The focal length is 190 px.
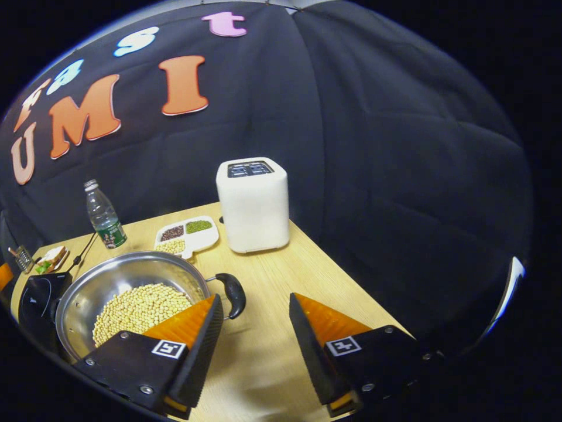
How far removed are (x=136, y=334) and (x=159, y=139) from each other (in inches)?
25.65

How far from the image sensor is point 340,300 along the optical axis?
0.767 feet

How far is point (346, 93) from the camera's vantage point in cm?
54.4

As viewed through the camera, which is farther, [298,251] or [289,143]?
[289,143]

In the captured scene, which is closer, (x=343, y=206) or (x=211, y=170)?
(x=211, y=170)

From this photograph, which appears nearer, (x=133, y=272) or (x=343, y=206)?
(x=133, y=272)

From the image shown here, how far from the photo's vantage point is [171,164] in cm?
54.9

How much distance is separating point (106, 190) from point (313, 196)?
2.757ft

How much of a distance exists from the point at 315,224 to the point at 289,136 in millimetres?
461

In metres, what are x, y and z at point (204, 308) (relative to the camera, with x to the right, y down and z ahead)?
(-0.054, 0.081, 0.112)

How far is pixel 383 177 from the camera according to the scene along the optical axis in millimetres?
572

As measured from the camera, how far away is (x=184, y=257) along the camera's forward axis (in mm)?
311

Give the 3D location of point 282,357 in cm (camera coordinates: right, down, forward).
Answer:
(1.1, 19.2, 15.5)

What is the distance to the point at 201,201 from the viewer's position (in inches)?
25.57

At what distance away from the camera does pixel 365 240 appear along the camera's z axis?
27.45 inches

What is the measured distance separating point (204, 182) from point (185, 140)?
0.19 m

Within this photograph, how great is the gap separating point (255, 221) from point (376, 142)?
53.1 centimetres

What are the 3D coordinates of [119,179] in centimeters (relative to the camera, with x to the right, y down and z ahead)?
(-55.7, -13.6, 46.5)

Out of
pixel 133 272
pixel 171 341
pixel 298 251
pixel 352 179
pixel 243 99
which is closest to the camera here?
pixel 171 341

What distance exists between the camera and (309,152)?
72.7cm

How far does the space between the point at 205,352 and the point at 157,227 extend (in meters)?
0.51

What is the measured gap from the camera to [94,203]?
0.729 feet

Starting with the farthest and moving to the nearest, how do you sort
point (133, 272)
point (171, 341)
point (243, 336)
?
point (133, 272)
point (243, 336)
point (171, 341)
